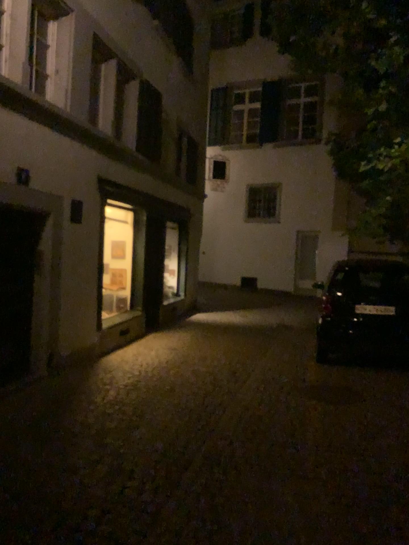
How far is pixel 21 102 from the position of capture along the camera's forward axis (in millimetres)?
4438

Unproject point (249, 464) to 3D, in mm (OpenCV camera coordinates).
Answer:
(343, 1488, 3453)

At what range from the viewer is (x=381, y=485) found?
315cm

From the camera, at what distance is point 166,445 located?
3.72m

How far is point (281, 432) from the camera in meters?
4.07

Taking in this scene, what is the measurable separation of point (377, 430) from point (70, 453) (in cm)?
264

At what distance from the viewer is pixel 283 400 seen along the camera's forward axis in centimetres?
492

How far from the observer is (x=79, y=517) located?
2.65 metres

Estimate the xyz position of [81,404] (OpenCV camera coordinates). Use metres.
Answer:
(-1.19, 1.34, 4.44)

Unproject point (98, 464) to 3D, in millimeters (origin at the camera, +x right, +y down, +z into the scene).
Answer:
(-762, 1427, 3311)

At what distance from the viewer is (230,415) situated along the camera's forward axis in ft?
14.7

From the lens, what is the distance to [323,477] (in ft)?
10.7

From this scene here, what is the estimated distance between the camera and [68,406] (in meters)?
4.36

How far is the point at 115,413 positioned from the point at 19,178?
241 cm
